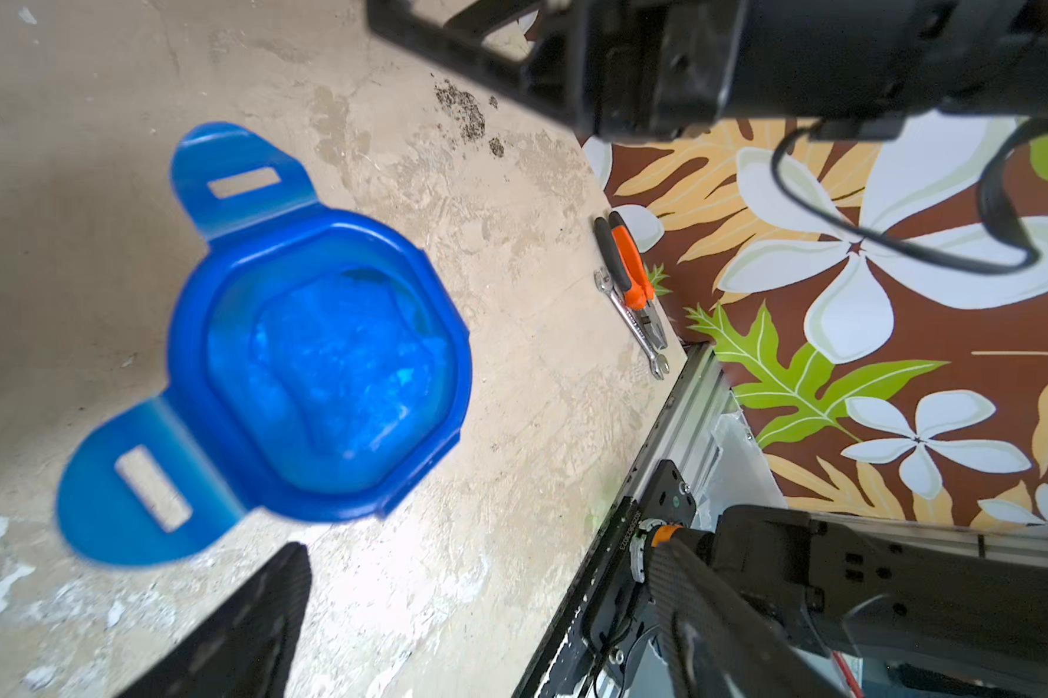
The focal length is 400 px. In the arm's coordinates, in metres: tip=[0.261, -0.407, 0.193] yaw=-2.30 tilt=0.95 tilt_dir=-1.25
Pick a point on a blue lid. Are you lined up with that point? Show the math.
Blue lid: pixel (307, 414)
Going straight down, the gripper lands at: (312, 514)
Gap right in the image ≈ -0.038 m
Gap up in the image ≈ 0.034 m
Image right, in the arm's axes = (cos(yaw), sin(yaw)) = (cos(-2.30), sin(-2.30)) = (-0.666, -0.746)
Image up, in the arm's axes = (-sin(yaw), cos(yaw)) = (0.746, -0.666)
Move = gap right × image right + gap up × image up = -0.038 × (-0.666, -0.746) + 0.034 × (0.746, -0.666) = (0.051, 0.006) m
Goal = tip + move = (0.261, -0.407) + (0.051, 0.006) = (0.312, -0.401) m
Distance to move = √(0.051² + 0.006²) = 0.051 m
Lined up (within 0.02 m)? 0.051 ≥ 0.02, so no
